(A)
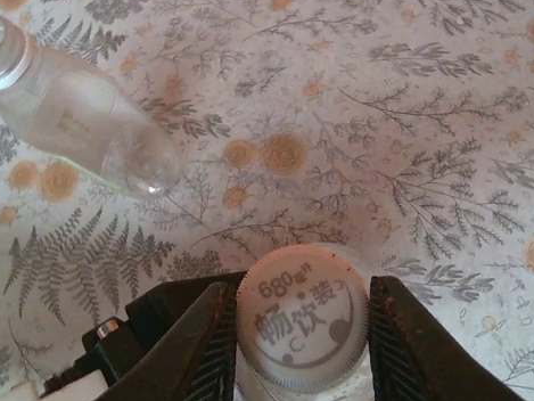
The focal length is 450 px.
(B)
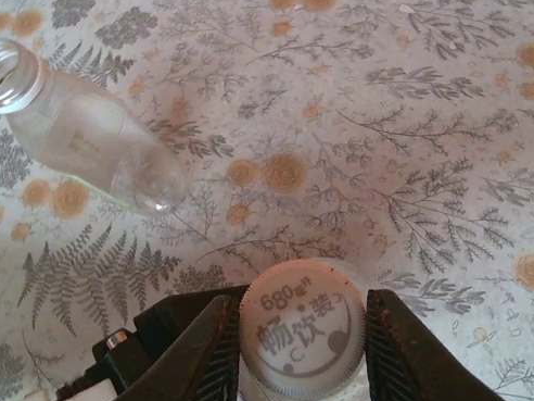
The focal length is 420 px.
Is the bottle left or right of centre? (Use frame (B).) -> left
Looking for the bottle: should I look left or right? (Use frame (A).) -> left
